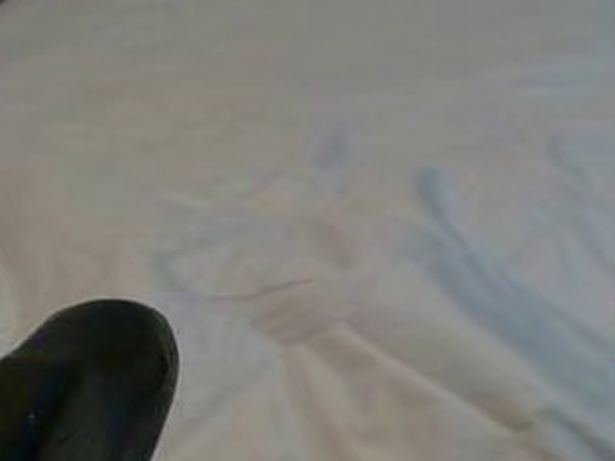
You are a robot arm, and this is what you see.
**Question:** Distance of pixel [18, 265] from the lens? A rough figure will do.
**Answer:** Its depth is about 492 mm.

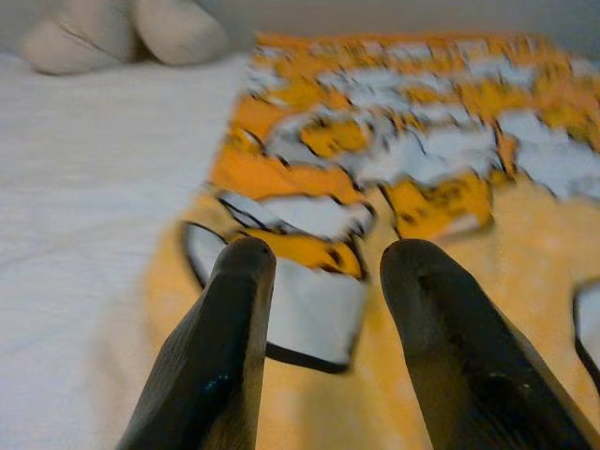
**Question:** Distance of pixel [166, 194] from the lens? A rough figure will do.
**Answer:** Its depth is about 424 mm.

